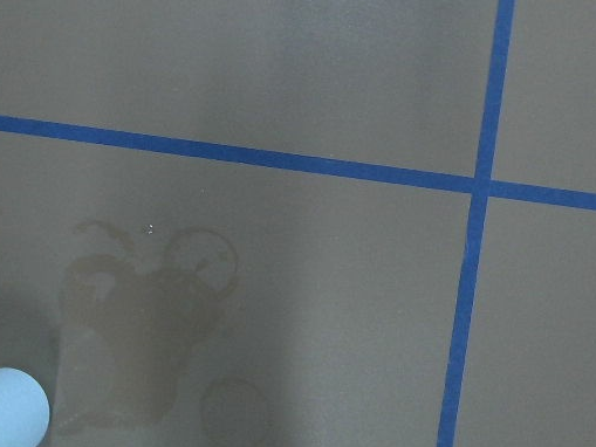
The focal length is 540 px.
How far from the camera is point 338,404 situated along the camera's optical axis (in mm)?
341

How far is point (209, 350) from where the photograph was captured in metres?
0.341

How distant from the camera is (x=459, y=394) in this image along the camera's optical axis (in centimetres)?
34.0

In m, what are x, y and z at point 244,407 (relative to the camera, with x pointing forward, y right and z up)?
(0.342, -0.034, -0.116)

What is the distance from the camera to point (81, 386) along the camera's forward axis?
13.60 inches

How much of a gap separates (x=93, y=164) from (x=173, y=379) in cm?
14.6

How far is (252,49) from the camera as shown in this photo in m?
0.332

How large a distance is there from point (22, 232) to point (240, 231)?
0.460ft

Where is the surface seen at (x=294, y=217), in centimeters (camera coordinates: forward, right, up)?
(33.6, -0.2, 0.4)

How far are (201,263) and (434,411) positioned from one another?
171 millimetres

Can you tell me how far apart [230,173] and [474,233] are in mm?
155

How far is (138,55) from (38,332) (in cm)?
18.9

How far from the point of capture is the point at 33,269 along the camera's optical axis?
1.124ft

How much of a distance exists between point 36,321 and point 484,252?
0.935 ft

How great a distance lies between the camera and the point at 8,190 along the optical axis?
34.0 centimetres

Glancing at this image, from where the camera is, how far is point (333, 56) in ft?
1.086

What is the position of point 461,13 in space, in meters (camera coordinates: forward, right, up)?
(0.328, 0.100, 0.128)

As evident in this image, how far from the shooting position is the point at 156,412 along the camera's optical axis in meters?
0.344
